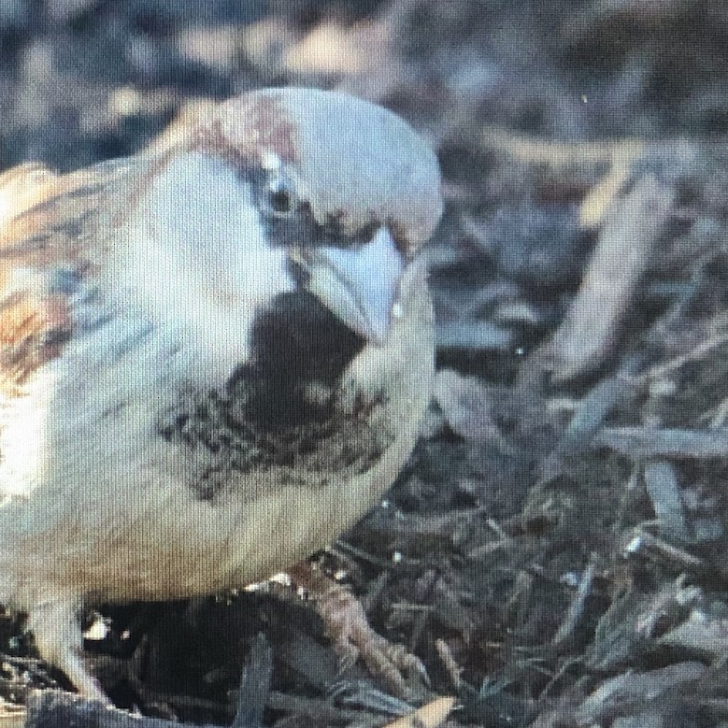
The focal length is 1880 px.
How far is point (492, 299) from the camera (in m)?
0.30
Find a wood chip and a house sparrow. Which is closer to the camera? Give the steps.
Wood chip: pixel (610, 279), depth: about 29.2 cm
House sparrow: pixel (143, 346), depth: about 25.6 cm
Comparison: 25.6 < 29.2
Answer: house sparrow
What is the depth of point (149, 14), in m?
0.27
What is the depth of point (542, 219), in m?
0.29
